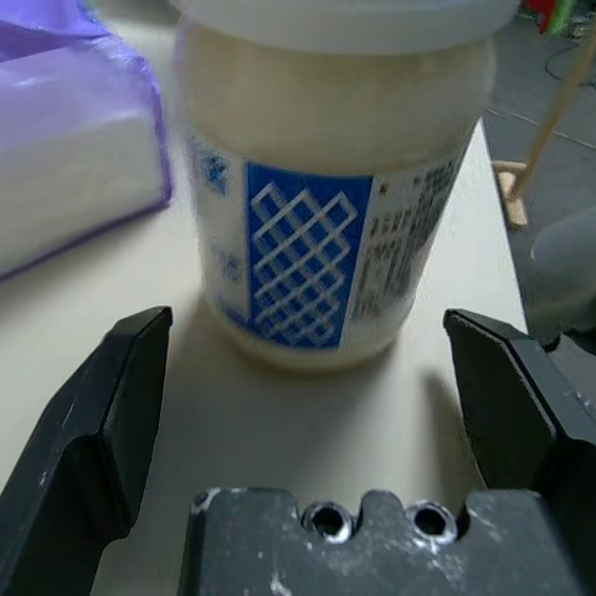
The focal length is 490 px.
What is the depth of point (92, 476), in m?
0.069
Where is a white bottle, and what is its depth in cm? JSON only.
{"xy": [333, 111], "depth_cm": 6.9}
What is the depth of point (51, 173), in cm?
13.7
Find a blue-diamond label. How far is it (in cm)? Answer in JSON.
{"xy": [314, 260], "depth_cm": 8.9}
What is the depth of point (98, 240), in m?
0.155
